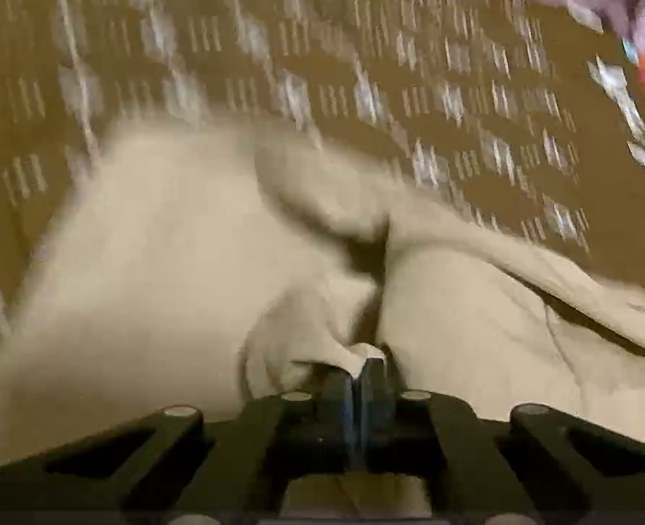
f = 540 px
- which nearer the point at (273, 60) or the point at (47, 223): The point at (47, 223)
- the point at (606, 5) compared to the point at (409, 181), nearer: The point at (409, 181)
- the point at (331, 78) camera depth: 37.9 centimeters
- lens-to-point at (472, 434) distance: 9.0 centimeters
